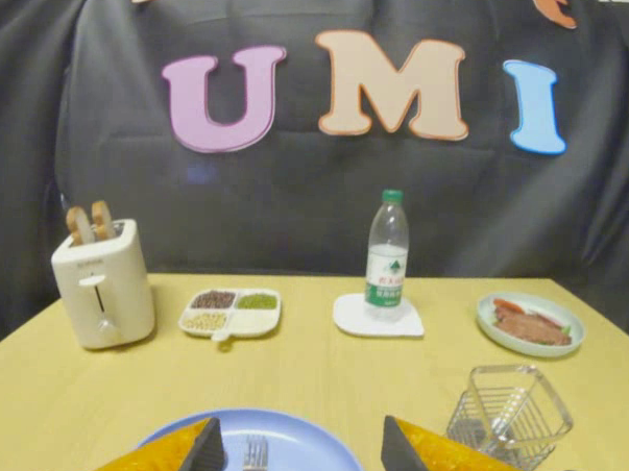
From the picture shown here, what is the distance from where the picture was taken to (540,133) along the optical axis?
2.259ft

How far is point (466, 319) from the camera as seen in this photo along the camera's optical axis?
1.754ft

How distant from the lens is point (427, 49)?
66.2 cm

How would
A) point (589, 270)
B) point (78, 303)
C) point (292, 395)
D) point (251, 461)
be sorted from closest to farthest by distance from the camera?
point (251, 461) < point (292, 395) < point (78, 303) < point (589, 270)

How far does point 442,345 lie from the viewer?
1.478 ft

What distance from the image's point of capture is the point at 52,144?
68.9 cm

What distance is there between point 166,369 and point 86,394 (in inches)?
4.66

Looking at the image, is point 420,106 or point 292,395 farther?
point 420,106

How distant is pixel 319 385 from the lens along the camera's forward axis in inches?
14.29

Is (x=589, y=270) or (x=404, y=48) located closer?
(x=404, y=48)

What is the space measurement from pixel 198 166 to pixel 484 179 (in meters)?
0.657

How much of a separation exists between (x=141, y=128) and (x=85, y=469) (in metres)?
0.787

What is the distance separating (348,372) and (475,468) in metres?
0.331

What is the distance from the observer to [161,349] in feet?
1.405

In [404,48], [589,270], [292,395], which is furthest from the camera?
[589,270]

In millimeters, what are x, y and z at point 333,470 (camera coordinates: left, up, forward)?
(-16, -216, 214)

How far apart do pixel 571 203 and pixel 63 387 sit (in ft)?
3.659

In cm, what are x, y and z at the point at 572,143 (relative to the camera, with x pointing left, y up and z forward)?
(-66.4, 31.6, 67.9)

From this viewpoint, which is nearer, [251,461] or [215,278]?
[251,461]

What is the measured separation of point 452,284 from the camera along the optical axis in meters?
0.704

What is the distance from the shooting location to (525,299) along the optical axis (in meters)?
0.556

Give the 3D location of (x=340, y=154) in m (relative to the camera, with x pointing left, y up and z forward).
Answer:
(-0.056, 0.205, 0.732)

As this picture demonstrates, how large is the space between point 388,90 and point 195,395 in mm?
750
